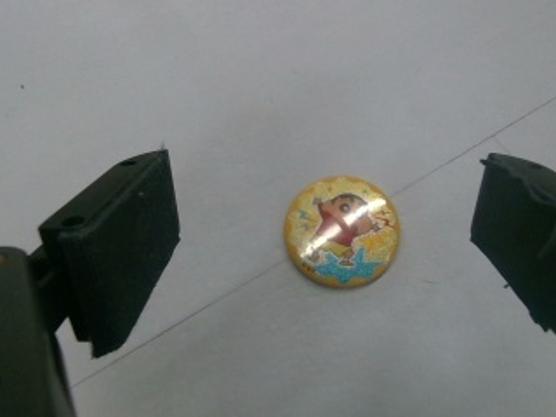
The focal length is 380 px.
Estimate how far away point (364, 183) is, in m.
0.15
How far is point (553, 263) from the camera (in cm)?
7.4
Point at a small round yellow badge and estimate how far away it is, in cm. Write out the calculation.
Pixel: (343, 226)
Edge pixels: (285, 231), (398, 231)
Span in pixels = 398 - 285 = 113 px
Physical span ≈ 4.2 cm
Depth = focal length · physical span / span in pixels = 380 · 4.2 / 113 = 14.1 cm
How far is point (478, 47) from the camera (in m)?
0.18
